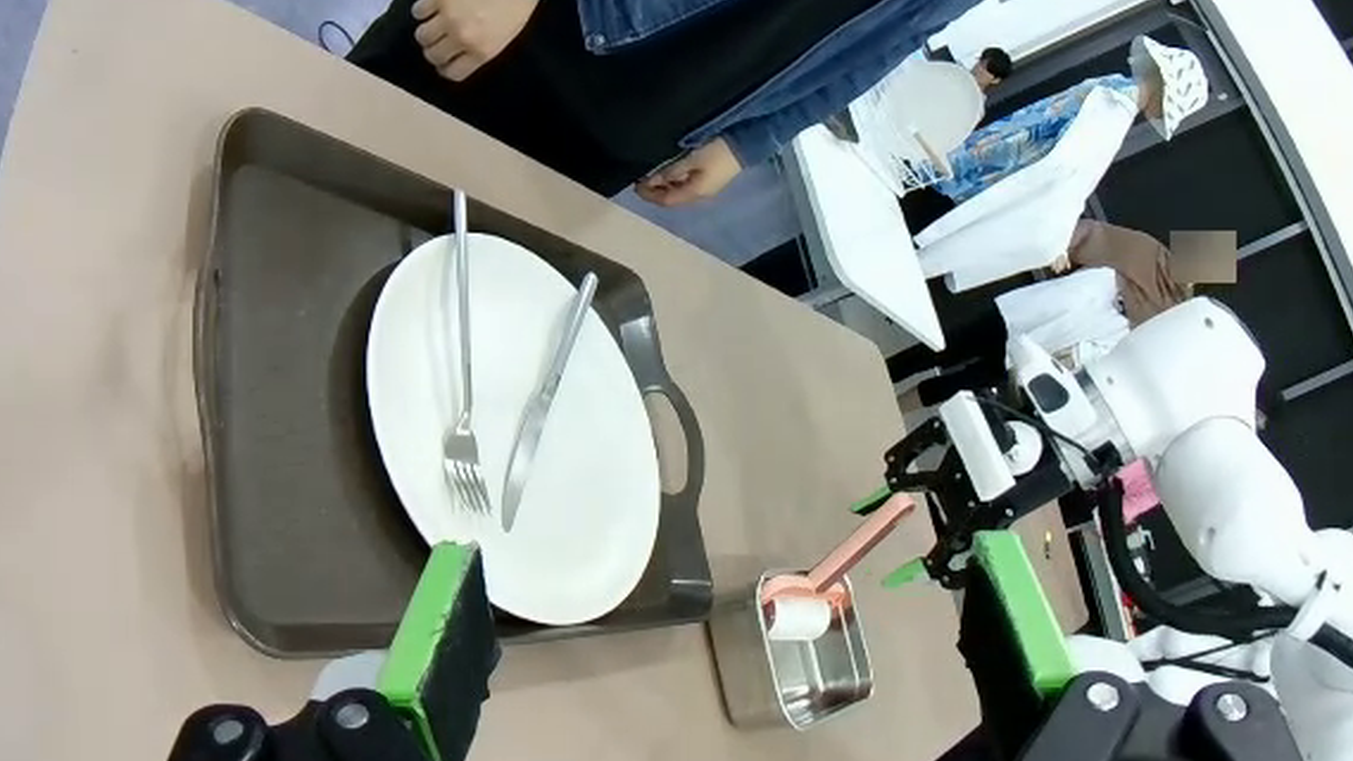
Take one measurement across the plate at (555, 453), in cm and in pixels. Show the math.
True span ≈ 25.1 cm
Opposite edges: (421, 248), (604, 614)
Span in the image = √((604 - 421)² + (614 - 248)²) = 409 px
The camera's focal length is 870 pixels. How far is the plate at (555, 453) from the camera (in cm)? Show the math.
Distance = focal length · true span / span in the image = 870 · 25.1 / 409 = 53.4 cm
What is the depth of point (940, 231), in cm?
218.9
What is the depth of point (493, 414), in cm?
51.5
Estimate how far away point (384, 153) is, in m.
0.531
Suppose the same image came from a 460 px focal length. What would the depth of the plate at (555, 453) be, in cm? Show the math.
Distance = focal length · true span / span in the image = 460 · 25.1 / 409 = 28.2 cm
